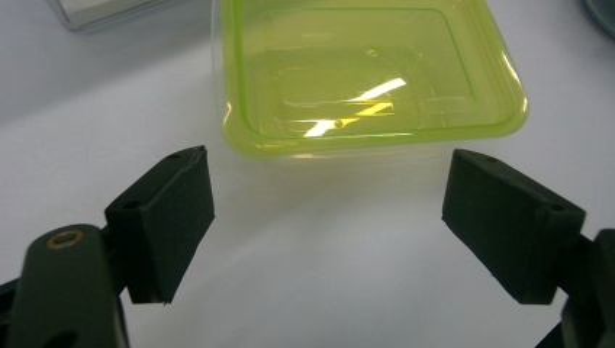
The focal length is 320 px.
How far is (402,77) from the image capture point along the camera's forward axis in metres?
0.218

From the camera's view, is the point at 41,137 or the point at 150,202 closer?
the point at 150,202

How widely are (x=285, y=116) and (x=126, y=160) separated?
93 mm

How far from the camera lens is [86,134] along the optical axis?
6.89 inches

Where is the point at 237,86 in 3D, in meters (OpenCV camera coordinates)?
(-0.031, -0.039, 0.142)

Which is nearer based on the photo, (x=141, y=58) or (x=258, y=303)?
(x=258, y=303)

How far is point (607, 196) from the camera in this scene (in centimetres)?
20.7

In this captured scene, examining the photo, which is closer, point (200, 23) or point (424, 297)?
point (424, 297)

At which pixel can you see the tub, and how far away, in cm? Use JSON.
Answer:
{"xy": [370, 71], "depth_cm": 21.7}

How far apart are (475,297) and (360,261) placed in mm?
67

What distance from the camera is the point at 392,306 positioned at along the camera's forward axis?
16.4 centimetres

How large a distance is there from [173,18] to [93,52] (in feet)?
0.180

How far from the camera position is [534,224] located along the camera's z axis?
74 millimetres

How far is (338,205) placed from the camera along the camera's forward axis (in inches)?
7.10

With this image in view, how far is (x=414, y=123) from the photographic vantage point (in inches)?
8.10

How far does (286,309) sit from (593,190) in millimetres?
216

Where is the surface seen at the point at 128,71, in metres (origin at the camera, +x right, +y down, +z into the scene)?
(-0.110, -0.063, 0.193)

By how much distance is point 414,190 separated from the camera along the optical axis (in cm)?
19.0
